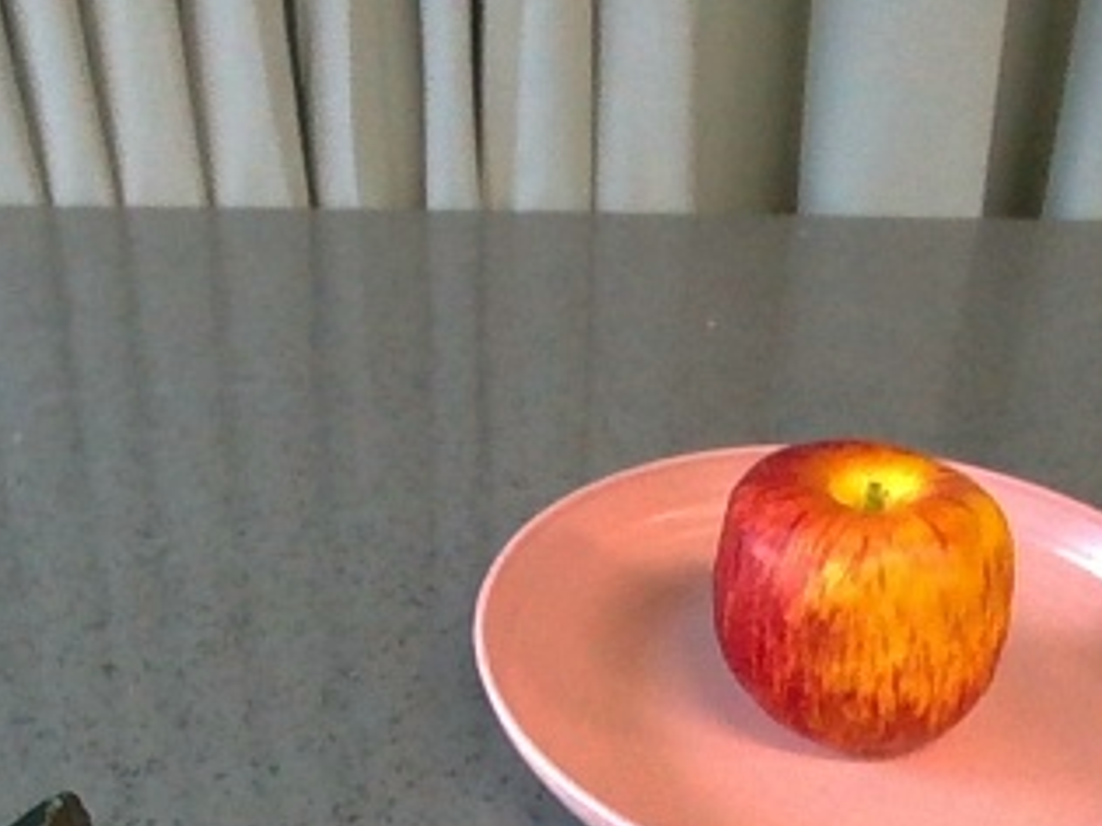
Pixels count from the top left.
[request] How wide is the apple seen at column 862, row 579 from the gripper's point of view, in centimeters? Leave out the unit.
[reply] 6.7
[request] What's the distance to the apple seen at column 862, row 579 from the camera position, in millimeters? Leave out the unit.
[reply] 305
